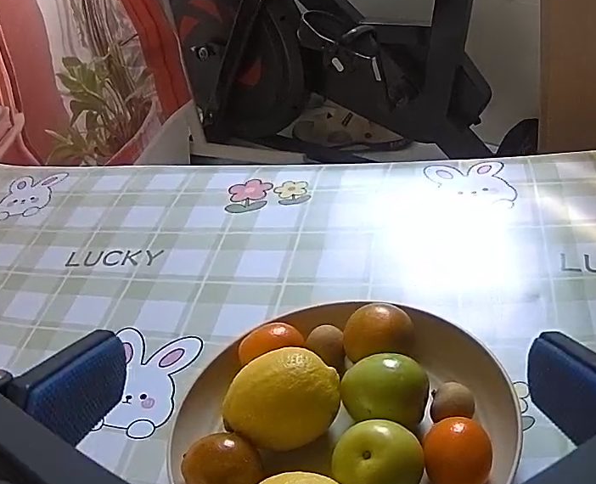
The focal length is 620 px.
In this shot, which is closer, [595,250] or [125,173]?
[595,250]

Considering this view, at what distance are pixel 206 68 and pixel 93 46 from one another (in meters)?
0.376

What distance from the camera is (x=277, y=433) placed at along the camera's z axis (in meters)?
0.328

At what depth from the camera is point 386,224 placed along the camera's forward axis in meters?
0.509

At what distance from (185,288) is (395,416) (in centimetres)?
22.1

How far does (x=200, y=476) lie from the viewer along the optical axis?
31.1 cm

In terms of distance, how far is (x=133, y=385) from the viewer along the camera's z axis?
0.417m

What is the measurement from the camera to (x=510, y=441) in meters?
0.309

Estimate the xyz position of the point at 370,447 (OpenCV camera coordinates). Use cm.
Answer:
(3.4, 10.0, 29.5)

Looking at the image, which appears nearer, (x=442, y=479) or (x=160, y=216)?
(x=442, y=479)

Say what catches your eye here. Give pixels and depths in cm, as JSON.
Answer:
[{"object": "big lemon", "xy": [282, 396], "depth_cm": 32.4}, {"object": "cream bowl", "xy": [486, 368], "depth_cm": 35.0}, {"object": "table", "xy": [413, 233], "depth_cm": 49.2}]

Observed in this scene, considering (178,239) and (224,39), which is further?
(224,39)

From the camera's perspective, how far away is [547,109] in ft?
2.155

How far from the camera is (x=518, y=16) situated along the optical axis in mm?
1213

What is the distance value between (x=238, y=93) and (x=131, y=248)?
3.131ft

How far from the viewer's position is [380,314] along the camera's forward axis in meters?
0.371

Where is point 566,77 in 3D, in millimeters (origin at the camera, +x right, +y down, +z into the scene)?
(286, -171, 617)

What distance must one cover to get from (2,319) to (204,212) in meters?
0.202
